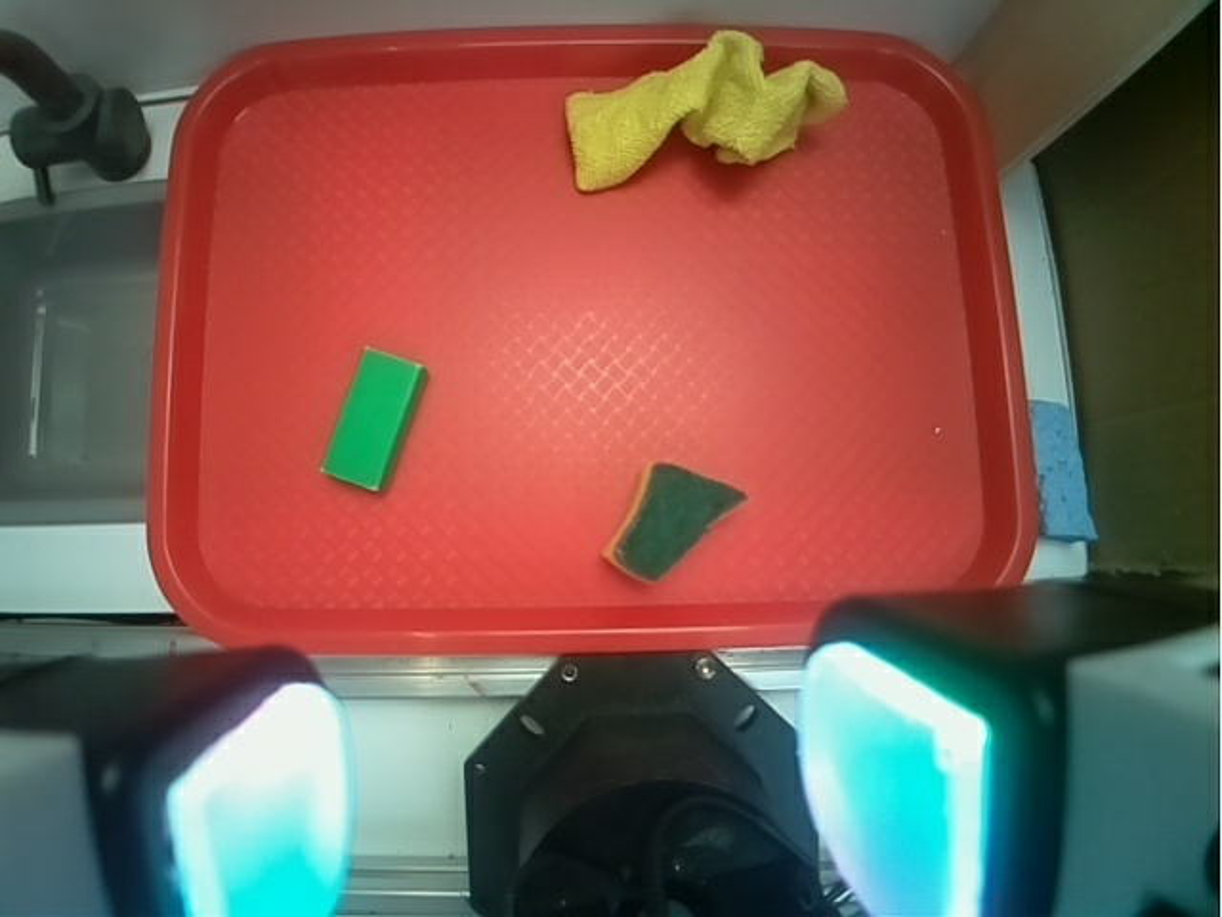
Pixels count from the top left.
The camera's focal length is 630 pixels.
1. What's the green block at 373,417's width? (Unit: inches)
approximately 1.2 inches
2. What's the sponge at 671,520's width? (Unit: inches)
approximately 1.4 inches
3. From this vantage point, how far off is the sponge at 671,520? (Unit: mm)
approximately 271 millimeters
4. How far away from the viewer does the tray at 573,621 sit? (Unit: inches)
approximately 11.3 inches
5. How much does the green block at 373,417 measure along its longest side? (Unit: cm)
approximately 6.1 centimeters
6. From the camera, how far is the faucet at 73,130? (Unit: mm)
approximately 281 millimeters
